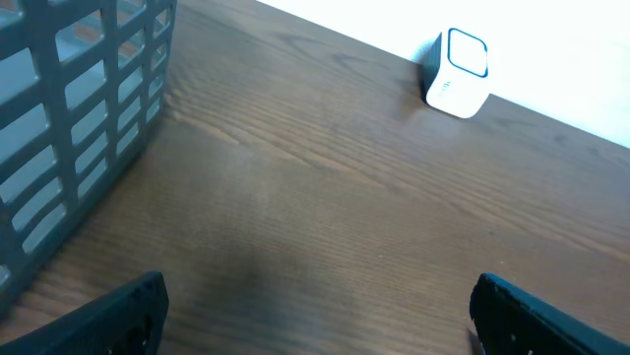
camera-to-surface at <26, 108> distance: 10.9 cm.
the surface at <220, 320> observed depth: 20.4 cm.
closer to viewer the surface at <102, 63> vs the surface at <220, 255>: The surface at <102, 63>.
the surface at <250, 237> or the surface at <540, 44> in front: The surface at <250, 237>.
the surface at <552, 132> distance from viewpoint: 62.0 cm.
